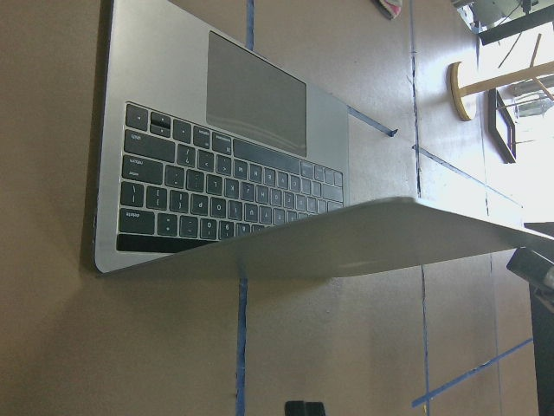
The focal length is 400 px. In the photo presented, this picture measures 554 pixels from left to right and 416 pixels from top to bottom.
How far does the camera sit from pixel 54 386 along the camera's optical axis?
237 mm

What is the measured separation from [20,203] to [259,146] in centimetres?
20.5

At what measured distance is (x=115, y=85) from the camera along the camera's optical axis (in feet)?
0.902

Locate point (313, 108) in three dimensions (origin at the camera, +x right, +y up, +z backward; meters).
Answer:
(0.041, 0.114, -0.454)

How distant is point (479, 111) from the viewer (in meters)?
1.011

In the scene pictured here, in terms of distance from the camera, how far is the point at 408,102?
26.63 inches

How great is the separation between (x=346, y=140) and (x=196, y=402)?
337 mm

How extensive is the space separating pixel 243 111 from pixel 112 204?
0.156 meters

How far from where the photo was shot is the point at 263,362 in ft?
1.203

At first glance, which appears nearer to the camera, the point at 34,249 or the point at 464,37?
the point at 34,249

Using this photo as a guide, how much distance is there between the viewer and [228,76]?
35.8 cm

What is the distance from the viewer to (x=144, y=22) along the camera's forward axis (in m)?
0.297

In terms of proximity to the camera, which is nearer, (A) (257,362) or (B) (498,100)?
(A) (257,362)

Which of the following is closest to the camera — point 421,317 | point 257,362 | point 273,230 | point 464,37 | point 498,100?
point 273,230

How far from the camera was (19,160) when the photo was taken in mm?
235

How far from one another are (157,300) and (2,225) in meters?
0.111

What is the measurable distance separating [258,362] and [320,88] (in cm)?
31.2

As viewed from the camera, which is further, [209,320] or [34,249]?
[209,320]

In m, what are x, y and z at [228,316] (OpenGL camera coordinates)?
(-0.042, -0.090, -0.341)

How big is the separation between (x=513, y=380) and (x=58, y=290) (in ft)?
3.652

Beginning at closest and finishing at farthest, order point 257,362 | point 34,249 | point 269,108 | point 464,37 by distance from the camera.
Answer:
point 34,249, point 257,362, point 269,108, point 464,37

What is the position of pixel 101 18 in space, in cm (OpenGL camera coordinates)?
(-12.3, 13.4, -28.1)

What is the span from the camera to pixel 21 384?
0.224 metres
